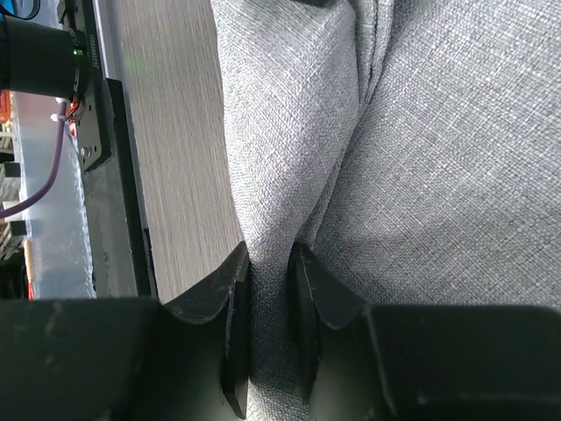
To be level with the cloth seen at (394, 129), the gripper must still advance 1.6 cm.
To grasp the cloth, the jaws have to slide right.
